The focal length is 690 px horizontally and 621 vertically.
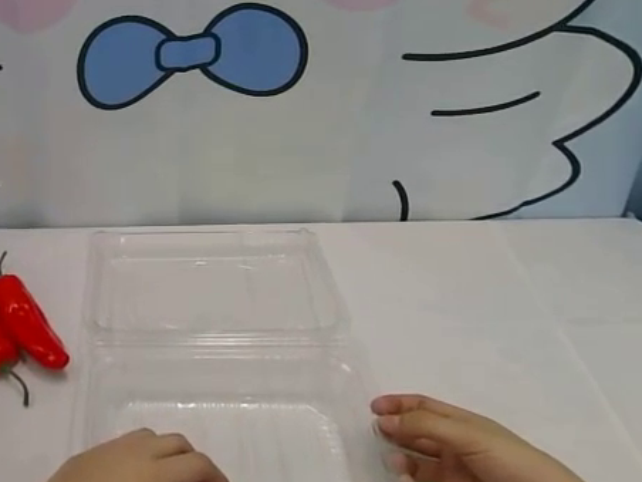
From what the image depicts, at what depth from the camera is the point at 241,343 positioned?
0.631 m

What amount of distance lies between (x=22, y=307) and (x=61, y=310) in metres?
0.039

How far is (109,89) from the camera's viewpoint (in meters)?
0.613

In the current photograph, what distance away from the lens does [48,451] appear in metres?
0.516

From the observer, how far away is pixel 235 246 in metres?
0.715

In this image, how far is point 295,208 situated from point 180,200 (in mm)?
125

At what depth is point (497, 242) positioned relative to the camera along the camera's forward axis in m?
0.791

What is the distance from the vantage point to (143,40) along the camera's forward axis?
606 millimetres

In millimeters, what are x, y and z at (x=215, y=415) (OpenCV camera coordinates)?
(-84, 156, 581)

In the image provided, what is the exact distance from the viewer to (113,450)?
17.14 inches

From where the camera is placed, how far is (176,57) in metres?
0.632

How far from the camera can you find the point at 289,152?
730 millimetres

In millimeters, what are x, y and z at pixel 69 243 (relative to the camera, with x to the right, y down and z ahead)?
(-244, 7, 664)

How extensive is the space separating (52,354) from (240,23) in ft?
1.219

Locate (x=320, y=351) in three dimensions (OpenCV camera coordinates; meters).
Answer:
(-0.002, 0.105, 0.643)
